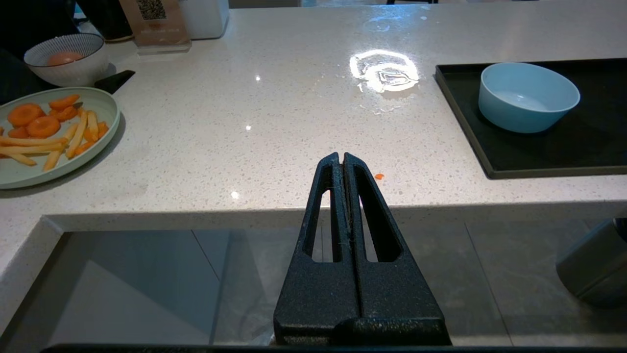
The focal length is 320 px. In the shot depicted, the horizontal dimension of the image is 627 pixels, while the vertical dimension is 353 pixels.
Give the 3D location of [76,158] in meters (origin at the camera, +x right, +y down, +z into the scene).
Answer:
(-0.282, -0.027, 0.380)

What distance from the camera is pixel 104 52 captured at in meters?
0.506

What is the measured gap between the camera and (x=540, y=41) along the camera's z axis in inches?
24.97

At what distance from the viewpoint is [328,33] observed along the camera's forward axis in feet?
2.163

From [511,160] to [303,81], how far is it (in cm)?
33.0

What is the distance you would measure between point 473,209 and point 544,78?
0.822 ft

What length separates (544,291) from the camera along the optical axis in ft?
3.650

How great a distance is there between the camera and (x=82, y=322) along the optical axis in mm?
435

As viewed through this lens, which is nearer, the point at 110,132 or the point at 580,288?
the point at 110,132

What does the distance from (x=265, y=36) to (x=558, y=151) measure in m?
0.543

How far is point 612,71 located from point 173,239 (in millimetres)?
900

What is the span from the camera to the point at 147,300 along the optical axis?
597 millimetres

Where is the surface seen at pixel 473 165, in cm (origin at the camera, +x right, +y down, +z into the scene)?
(20.5, -2.0, 40.4)

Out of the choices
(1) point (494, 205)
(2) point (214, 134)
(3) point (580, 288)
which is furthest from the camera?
(3) point (580, 288)

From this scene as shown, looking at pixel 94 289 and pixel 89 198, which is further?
pixel 94 289

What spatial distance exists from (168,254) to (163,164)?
0.351 m

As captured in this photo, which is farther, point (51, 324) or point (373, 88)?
point (373, 88)

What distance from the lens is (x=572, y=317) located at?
105.5cm

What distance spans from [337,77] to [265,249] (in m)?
0.843

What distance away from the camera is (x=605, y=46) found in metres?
0.617

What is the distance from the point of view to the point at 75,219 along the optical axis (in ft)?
1.205

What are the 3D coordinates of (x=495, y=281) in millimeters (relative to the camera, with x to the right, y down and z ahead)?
(659, 360, 1137)

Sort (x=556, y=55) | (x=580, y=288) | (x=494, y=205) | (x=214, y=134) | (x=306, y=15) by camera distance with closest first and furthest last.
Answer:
1. (x=494, y=205)
2. (x=214, y=134)
3. (x=556, y=55)
4. (x=306, y=15)
5. (x=580, y=288)
